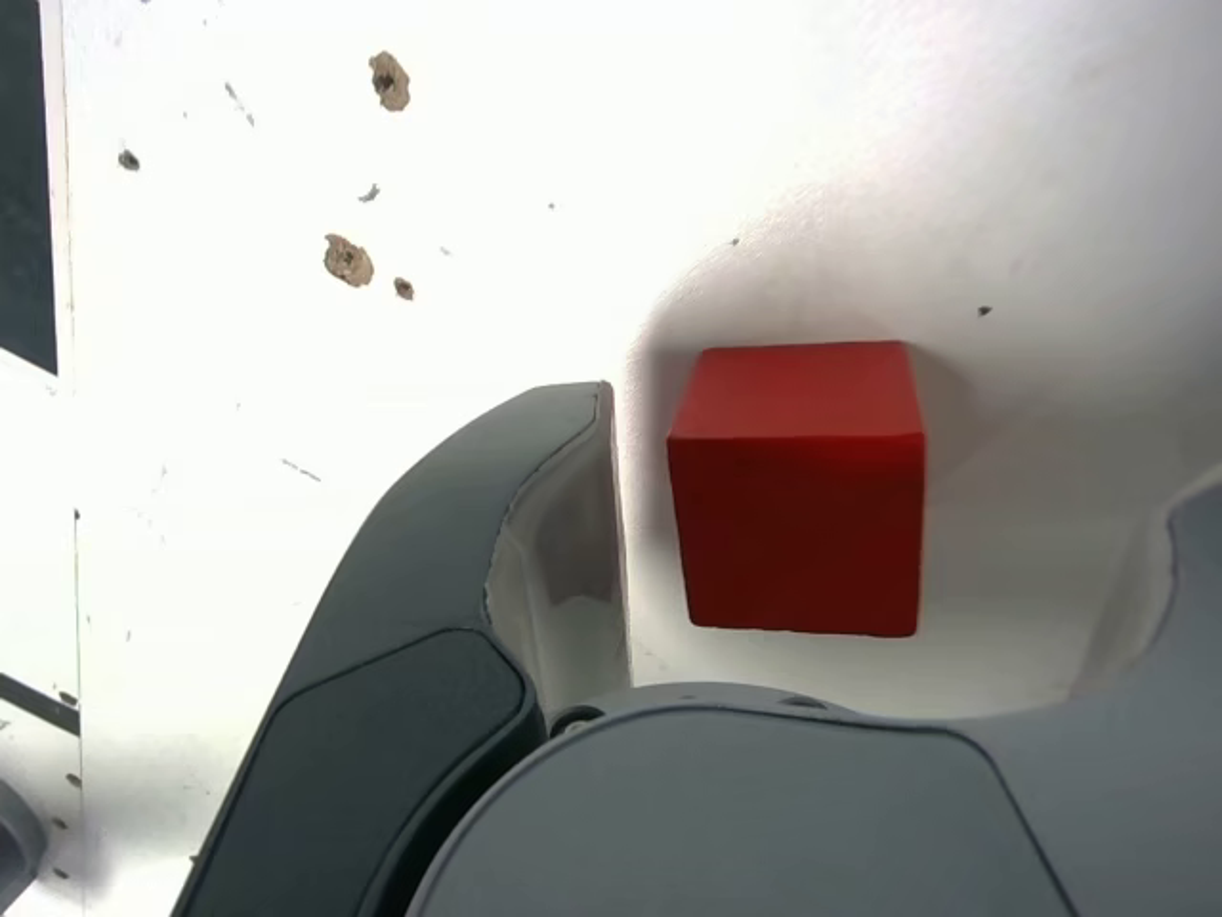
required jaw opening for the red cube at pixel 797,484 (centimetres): 3.9
